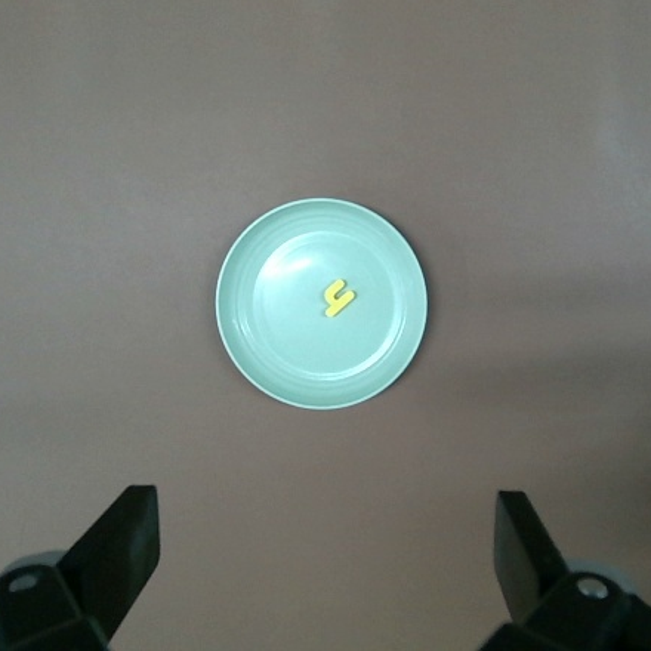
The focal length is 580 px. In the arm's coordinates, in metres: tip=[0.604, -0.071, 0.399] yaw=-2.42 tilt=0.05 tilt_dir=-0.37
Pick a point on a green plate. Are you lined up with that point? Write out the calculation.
Green plate: pixel (274, 327)
Spot straight below the gripper: (363, 347)
Error right in the picture ≈ -0.086 m
Error up in the picture ≈ 0.021 m
Picture right, in the arm's axes = (cos(yaw), sin(yaw)) = (cos(-2.42), sin(-2.42)) = (-0.751, -0.661)
Picture up, in the arm's axes = (-sin(yaw), cos(yaw)) = (0.661, -0.751)
Move = error right × picture right + error up × picture up = -0.086 × (-0.751, -0.661) + 0.021 × (0.661, -0.751) = (0.078, 0.041) m
New position = tip + move = (0.604, -0.071) + (0.078, 0.041) = (0.682, -0.030) m
Length of the move = √(0.078² + 0.041²) = 0.088 m
Lined up (within 0.02 m)? 0.088 ≥ 0.02, so no
